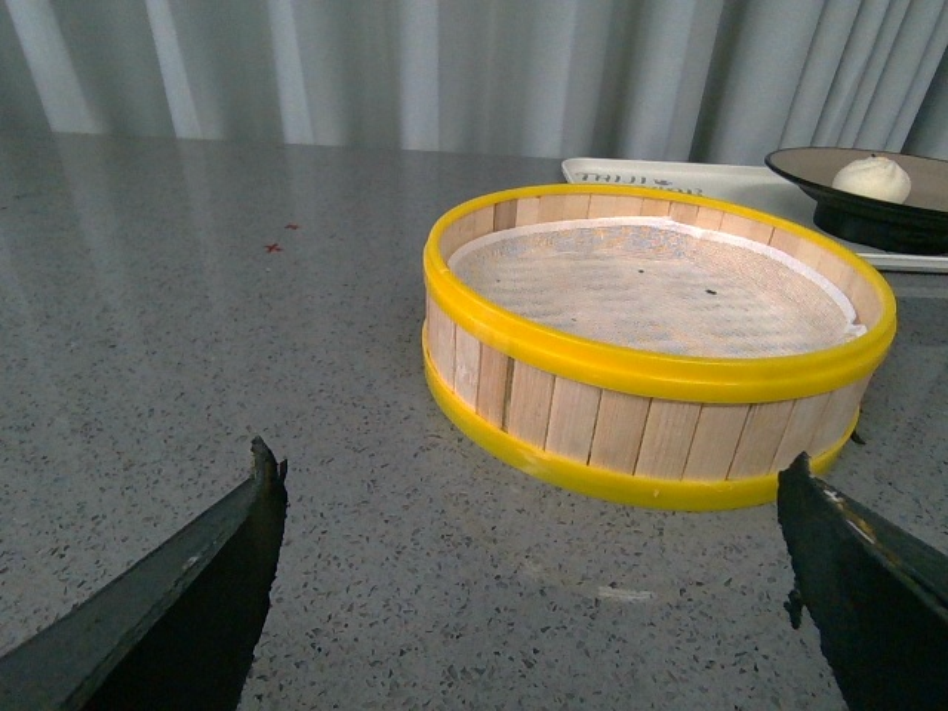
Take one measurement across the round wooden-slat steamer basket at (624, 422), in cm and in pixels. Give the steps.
True span ≈ 18.1 cm
Edges: (427, 308), (865, 386)
Span in pixels = √((865 - 427)² + (386 - 308)²) = 445 px
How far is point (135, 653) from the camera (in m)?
0.062
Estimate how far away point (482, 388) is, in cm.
24.5
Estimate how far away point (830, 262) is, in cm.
31.1
